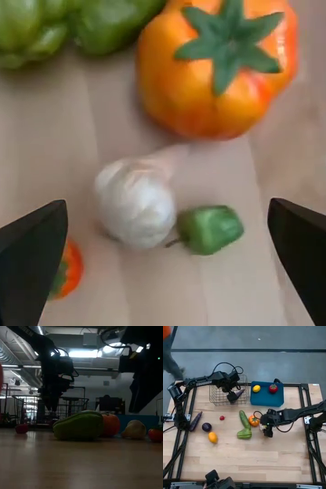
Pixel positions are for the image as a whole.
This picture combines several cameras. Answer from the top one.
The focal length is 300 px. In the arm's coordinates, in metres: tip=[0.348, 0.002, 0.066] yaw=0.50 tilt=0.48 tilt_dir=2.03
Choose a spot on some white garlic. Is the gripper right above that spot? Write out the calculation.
White garlic: pixel (133, 204)
Going straight down, the gripper lands at: (161, 211)
Error right in the image: about -0.013 m
Error up in the image: about 0.004 m
Image right, in the arm's axes = (cos(yaw), sin(yaw)) = (cos(0.50), sin(0.50)) = (0.878, 0.479)
Image up, in the arm's axes = (-sin(yaw), cos(yaw)) = (-0.479, 0.878)
Move = error right * image right + error up * image up = -0.013 * (0.878, 0.479) + 0.004 * (-0.479, 0.878) = (-0.013, -0.003) m
New position = tip + move = (0.348, 0.002) + (-0.013, -0.003) = (0.335, -0.001) m
Length of the move = sqrt((-0.013)^2 + (-0.003)^2) = 0.013 m
Lined up (within 0.02 m)? 0.013 < 0.02, so yes
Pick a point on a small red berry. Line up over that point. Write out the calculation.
Small red berry: pixel (69, 266)
Going straight down, the gripper lands at: (161, 211)
Error right in the image: about -0.045 m
Error up in the image: about -0.029 m
Image right, in the arm's axes = (cos(yaw), sin(yaw)) = (cos(0.50), sin(0.50)) = (0.878, 0.479)
Image up, in the arm's axes = (-sin(yaw), cos(yaw)) = (-0.479, 0.878)
Move = error right * image right + error up * image up = -0.045 * (0.878, 0.479) + (-0.029) * (-0.479, 0.878) = (-0.026, -0.047) m
New position = tip + move = (0.348, 0.002) + (-0.026, -0.047) = (0.322, -0.045) m
Length of the move = sqrt((-0.026)^2 + (-0.047)^2) = 0.054 m
Lined up already (within 0.02 m)? 0.054 >= 0.02, so no
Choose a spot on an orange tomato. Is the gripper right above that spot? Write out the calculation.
Orange tomato: pixel (217, 67)
Going straight down, the gripper lands at: (161, 211)
Error right in the image: about 0.022 m
Error up in the image: about 0.062 m
Image right, in the arm's axes = (cos(yaw), sin(yaw)) = (cos(0.50), sin(0.50)) = (0.878, 0.479)
Image up, in the arm's axes = (-sin(yaw), cos(yaw)) = (-0.479, 0.878)
Move = error right * image right + error up * image up = 0.022 * (0.878, 0.479) + 0.062 * (-0.479, 0.878) = (-0.010, 0.065) m
New position = tip + move = (0.348, 0.002) + (-0.010, 0.065) = (0.338, 0.067) m
Length of the move = sqrt((-0.010)^2 + 0.065^2) = 0.066 m
Lined up (within 0.02 m)? 0.066 >= 0.02, so no
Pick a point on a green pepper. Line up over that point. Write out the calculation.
Green pepper: pixel (45, 28)
Going straight down, the gripper lands at: (161, 211)
Error right in the image: about -0.057 m
Error up in the image: about 0.089 m
Image right, in the arm's axes = (cos(yaw), sin(yaw)) = (cos(0.50), sin(0.50)) = (0.878, 0.479)
Image up, in the arm's axes = (-sin(yaw), cos(yaw)) = (-0.479, 0.878)
Move = error right * image right + error up * image up = -0.057 * (0.878, 0.479) + 0.089 * (-0.479, 0.878) = (-0.093, 0.051) m
New position = tip + move = (0.348, 0.002) + (-0.093, 0.051) = (0.255, 0.053) m
Length of the move = sqrt((-0.093)^2 + 0.051^2) = 0.106 m
Lined up already (within 0.02 m)? 0.106 >= 0.02, so no
